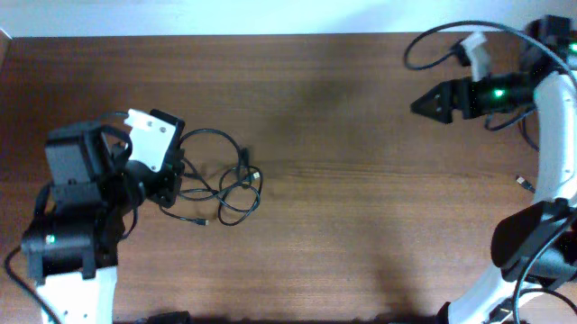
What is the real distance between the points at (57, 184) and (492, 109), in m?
0.619
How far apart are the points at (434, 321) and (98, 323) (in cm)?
54.5
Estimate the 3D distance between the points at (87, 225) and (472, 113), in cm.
56.6
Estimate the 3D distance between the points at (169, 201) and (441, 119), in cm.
44.1
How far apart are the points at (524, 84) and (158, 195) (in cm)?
55.3
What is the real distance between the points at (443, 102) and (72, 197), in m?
0.547
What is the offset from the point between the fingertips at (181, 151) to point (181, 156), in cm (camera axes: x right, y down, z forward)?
0.1, 0.7, -0.5
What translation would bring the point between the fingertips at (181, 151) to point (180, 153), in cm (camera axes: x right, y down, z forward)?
0.3, 0.3, -1.5
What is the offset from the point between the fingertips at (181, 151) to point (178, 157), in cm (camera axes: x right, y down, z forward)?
-0.2, 1.0, -1.2
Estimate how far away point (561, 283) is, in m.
0.501
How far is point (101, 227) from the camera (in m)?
0.416
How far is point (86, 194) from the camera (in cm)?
44.7
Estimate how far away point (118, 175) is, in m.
0.520
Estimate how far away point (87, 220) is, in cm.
40.9
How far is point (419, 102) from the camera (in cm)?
70.0
